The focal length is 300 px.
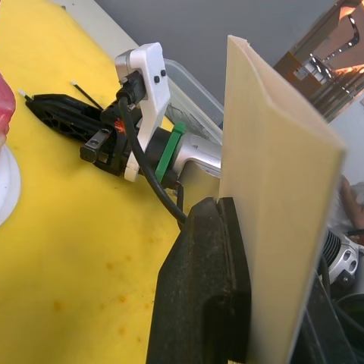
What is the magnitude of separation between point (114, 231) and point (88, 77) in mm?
228

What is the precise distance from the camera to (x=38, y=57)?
333mm

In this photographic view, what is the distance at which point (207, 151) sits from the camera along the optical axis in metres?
0.261

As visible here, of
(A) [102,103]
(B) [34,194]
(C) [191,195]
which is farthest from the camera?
(A) [102,103]

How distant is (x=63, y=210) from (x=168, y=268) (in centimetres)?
17.3

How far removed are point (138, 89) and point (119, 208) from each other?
99 millimetres

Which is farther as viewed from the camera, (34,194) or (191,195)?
(191,195)

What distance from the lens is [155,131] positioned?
257mm

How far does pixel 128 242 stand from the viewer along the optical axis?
9.39 inches

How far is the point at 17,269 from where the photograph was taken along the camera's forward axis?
0.566 ft

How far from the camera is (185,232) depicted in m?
0.071

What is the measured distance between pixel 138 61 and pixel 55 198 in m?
0.115

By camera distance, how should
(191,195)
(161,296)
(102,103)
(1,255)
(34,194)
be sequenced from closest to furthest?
(161,296)
(1,255)
(34,194)
(191,195)
(102,103)

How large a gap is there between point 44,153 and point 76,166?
0.088 ft

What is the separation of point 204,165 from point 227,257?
19.5 centimetres

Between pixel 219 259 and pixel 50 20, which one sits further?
pixel 50 20

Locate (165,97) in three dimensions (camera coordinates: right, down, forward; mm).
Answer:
(-13, -70, 252)

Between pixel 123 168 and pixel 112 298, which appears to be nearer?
pixel 112 298

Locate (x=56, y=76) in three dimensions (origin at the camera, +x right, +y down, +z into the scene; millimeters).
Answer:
(-135, -114, 332)

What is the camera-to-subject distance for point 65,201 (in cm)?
22.5

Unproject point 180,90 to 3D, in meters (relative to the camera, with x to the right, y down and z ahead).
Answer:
(-0.001, -0.166, 0.548)

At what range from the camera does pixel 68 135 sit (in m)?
0.272

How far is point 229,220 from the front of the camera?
7.2 centimetres
